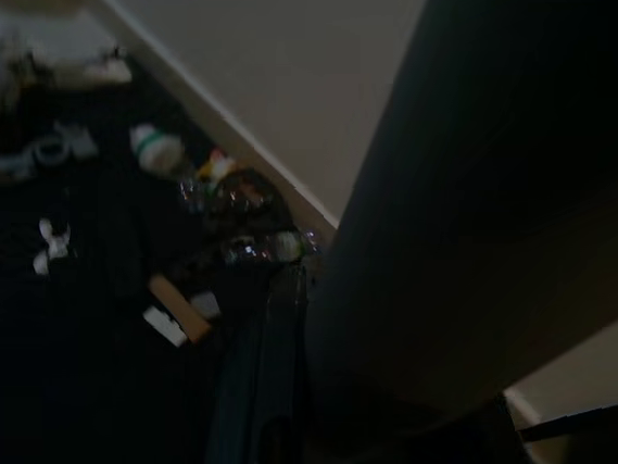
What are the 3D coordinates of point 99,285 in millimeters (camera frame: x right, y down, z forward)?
(-310, 79, 653)

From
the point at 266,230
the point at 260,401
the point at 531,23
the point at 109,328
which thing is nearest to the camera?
the point at 531,23

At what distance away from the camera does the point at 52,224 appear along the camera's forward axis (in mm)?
679

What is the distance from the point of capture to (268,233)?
757mm

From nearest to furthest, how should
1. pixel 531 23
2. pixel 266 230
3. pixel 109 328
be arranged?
pixel 531 23 < pixel 109 328 < pixel 266 230

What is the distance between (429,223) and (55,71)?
919mm

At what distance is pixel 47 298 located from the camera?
62.5 cm

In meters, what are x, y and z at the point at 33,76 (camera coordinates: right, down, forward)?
(-0.487, -0.274, 0.786)

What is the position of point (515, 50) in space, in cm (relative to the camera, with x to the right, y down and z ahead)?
(1.9, -1.7, 4.0)

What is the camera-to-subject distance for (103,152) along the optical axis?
30.26 inches

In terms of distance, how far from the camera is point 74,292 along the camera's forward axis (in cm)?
63.9

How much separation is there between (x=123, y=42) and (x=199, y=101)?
0.24 meters

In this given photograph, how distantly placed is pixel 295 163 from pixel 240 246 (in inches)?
6.56

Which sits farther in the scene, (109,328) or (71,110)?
(71,110)

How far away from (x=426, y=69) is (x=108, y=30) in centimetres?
106.7

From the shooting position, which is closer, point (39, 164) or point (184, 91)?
point (39, 164)

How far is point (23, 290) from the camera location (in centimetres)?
62.2

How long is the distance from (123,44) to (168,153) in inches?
12.99

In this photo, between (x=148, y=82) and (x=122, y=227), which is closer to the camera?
(x=122, y=227)

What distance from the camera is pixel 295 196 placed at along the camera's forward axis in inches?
30.36

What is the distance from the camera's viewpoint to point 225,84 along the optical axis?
763mm

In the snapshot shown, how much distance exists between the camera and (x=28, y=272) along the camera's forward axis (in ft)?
2.08

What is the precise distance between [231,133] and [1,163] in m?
0.36
